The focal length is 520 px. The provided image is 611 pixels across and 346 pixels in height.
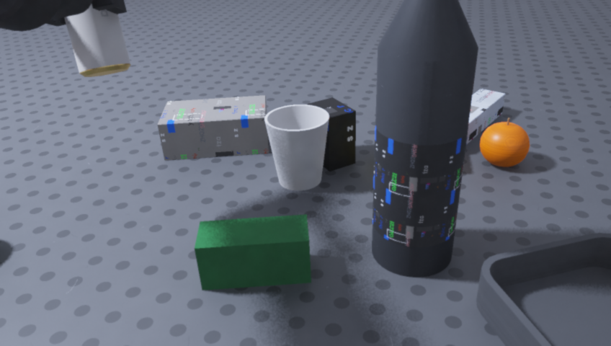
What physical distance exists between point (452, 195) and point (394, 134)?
8.9 centimetres

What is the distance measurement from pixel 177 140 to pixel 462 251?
440 mm

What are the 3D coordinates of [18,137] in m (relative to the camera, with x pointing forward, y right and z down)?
(0.887, -0.495, -0.061)

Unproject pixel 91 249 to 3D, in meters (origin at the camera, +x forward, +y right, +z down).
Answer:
(0.605, -0.252, 0.089)

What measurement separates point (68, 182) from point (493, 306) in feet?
1.943

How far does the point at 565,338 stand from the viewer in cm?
45.9

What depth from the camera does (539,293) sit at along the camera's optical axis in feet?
1.670

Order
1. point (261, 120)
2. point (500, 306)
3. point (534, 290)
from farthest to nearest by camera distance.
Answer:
point (261, 120) → point (534, 290) → point (500, 306)

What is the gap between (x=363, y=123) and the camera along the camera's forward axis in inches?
34.60

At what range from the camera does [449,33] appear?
16.73 inches

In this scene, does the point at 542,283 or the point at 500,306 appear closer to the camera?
the point at 500,306

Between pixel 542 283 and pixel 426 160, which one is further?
pixel 542 283

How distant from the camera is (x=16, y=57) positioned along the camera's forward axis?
4.311ft

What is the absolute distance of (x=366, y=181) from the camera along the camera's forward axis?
0.713 m

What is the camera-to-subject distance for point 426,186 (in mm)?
484

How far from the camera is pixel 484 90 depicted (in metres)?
0.889

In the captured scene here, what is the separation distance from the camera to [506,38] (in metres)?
1.281

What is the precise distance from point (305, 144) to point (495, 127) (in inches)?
10.66

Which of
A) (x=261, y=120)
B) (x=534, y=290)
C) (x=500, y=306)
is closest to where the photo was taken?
(x=500, y=306)

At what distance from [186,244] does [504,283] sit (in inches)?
13.89

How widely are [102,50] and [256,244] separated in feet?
0.832

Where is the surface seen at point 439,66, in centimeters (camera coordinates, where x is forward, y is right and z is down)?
(42.7, 11.1, -8.8)

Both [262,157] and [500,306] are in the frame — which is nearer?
[500,306]
